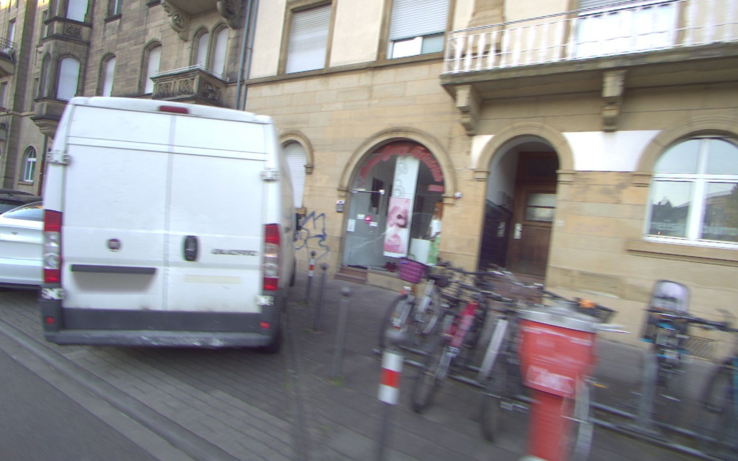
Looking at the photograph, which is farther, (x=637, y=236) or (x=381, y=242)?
(x=381, y=242)

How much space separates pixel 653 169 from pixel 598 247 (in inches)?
60.9

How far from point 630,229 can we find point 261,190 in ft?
21.2

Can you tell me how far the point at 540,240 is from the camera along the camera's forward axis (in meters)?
10.2

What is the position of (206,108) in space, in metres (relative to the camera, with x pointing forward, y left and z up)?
(3.60, 1.47, 1.06)

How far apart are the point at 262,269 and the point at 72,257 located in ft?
5.25

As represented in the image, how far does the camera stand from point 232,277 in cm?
360

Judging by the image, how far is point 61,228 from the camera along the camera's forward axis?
331 cm

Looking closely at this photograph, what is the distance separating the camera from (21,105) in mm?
22488

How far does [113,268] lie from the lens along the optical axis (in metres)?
3.41

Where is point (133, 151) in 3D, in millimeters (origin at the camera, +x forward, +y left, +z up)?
(3486, 2076, 671)

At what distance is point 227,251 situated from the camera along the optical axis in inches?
141

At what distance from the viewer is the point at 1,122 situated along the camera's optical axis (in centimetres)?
2307

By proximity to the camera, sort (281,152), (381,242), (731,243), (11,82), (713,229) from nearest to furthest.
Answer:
(281,152)
(713,229)
(731,243)
(381,242)
(11,82)

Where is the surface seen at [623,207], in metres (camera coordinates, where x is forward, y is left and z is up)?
(6.98, -4.48, 0.38)

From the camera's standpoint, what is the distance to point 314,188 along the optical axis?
35.2 feet

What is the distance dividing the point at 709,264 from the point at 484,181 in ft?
12.9

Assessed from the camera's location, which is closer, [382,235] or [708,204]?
[708,204]

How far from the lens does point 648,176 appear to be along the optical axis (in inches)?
268

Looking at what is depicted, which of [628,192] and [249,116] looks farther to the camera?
[628,192]

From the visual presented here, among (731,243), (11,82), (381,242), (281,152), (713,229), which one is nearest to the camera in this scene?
(281,152)

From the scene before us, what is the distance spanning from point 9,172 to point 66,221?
2609 centimetres

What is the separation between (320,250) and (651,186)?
7.23 metres
